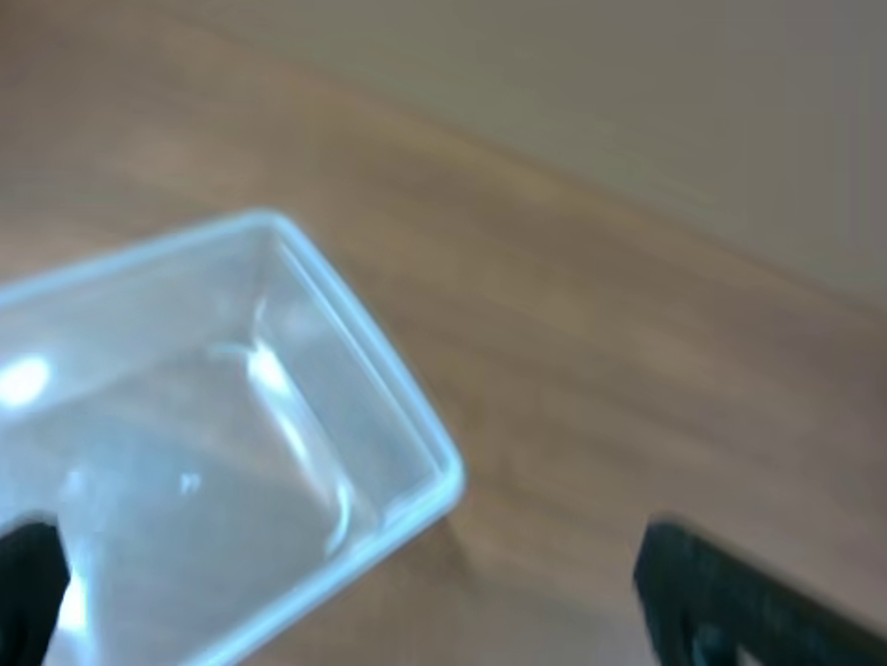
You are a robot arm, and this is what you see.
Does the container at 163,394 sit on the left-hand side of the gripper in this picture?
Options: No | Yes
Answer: Yes
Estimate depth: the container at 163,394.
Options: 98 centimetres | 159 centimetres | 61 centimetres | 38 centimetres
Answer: 38 centimetres
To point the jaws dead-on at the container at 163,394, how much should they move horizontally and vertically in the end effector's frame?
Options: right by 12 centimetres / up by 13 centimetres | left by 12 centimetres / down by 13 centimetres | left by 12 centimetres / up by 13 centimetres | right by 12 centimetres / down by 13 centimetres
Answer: left by 12 centimetres / down by 13 centimetres
